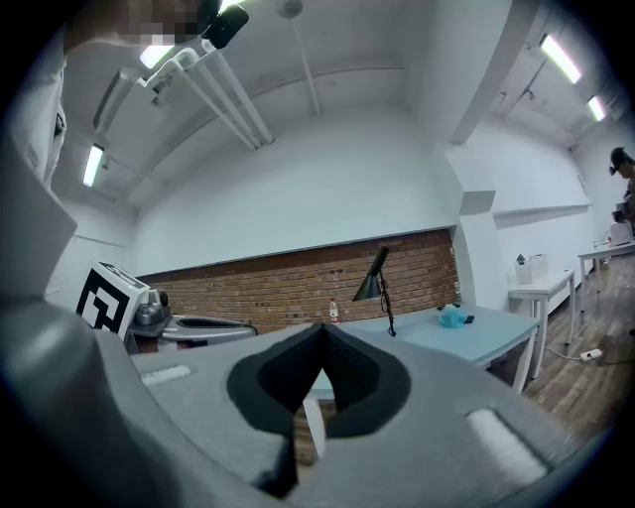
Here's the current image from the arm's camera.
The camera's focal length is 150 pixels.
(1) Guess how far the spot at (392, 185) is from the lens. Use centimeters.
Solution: Looks like 118 cm.
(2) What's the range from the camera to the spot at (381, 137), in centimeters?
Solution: Approximately 128 cm.
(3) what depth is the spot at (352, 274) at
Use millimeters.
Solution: About 1257 mm.
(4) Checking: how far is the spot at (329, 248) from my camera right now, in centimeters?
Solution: 133 cm, roughly.
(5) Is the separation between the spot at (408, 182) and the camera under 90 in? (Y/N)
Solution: Y.
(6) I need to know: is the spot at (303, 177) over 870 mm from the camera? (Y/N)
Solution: Y.
